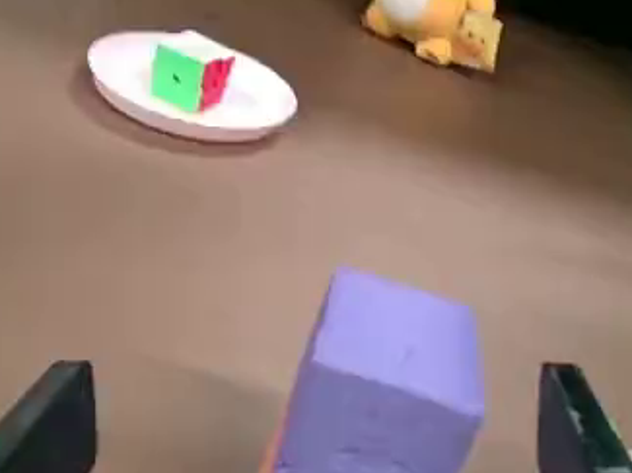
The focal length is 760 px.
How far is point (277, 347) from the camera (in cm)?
42.2
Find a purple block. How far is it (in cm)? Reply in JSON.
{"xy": [387, 400], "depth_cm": 24.4}
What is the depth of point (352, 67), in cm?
89.2
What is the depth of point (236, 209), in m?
0.534
